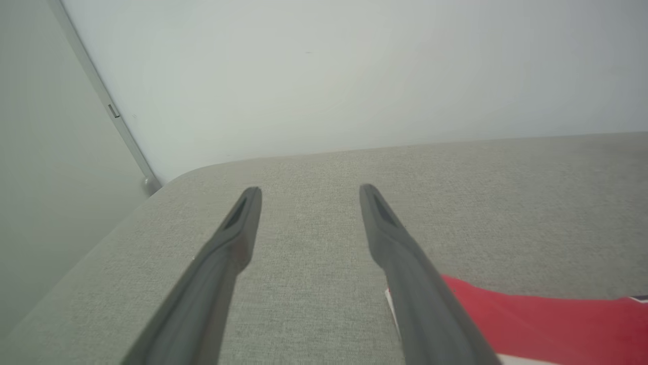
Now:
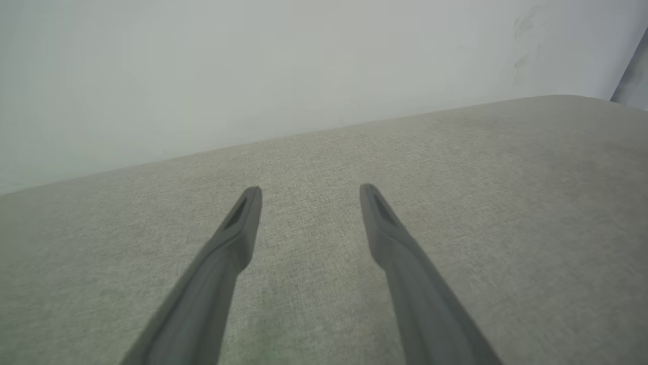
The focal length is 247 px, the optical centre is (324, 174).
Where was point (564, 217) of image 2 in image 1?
out of view
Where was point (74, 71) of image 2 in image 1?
[285, 86]
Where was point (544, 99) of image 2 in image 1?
out of view
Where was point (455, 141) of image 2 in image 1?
[597, 164]
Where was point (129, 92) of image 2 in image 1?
[315, 101]
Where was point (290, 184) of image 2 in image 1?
[449, 180]
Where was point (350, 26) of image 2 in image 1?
[499, 50]
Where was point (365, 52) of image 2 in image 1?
[511, 73]
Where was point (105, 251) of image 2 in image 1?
[341, 200]
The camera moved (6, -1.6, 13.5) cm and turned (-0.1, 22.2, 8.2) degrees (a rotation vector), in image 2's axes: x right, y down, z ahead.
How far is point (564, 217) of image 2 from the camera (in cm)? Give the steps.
Same point in image 1: out of view, so can't triangulate
Depth ≈ 16.9 cm
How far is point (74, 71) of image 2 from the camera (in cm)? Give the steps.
Same point in image 1: (285, 86)
Lens distortion: too large to triangulate
Depth ≈ 36.6 cm
